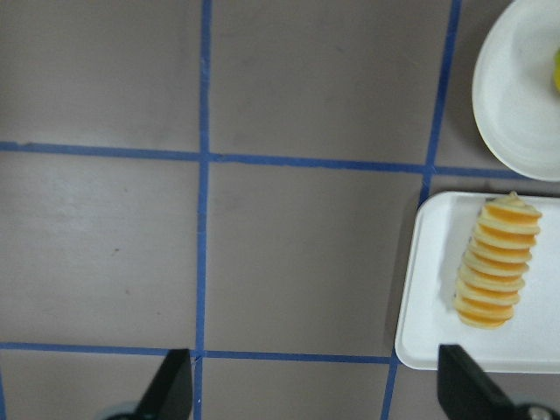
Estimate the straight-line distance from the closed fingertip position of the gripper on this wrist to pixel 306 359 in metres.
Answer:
0.354

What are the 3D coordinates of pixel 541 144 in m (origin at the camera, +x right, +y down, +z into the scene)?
(0.269, -0.069, 0.418)

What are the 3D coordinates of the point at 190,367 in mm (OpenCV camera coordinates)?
(-33, 57, 148)

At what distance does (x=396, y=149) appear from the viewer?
42.2cm

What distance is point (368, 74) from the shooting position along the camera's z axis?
400 millimetres

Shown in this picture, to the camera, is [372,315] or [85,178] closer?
[85,178]

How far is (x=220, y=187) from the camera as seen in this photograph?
0.429 meters

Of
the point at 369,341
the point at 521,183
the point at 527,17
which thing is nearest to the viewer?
the point at 527,17

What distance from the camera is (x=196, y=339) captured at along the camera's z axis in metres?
0.481

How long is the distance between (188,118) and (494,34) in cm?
30.2

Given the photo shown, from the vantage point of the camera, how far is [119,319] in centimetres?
47.1

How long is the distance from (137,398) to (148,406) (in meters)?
0.454

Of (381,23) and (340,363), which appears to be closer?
(381,23)

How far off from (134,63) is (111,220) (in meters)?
0.165

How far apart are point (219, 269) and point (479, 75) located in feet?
1.084

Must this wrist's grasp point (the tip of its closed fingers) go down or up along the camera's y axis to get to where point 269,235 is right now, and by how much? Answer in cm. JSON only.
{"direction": "up", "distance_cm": 3.1}

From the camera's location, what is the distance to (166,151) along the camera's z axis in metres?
0.416

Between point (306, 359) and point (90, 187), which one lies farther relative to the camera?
point (306, 359)

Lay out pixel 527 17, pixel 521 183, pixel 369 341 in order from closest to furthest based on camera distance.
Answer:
1. pixel 527 17
2. pixel 521 183
3. pixel 369 341

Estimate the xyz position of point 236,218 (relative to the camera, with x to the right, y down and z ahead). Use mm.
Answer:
(-48, 8, 439)

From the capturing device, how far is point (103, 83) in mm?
396

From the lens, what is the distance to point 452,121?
41.5cm

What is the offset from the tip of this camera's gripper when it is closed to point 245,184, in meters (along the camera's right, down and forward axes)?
(-0.050, -0.086, 0.268)

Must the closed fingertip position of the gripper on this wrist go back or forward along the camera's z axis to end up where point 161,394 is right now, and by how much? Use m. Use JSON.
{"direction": "back", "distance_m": 0.044}

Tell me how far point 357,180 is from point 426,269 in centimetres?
13.1

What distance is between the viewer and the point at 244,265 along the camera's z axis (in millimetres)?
455

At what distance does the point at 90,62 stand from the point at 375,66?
0.906ft
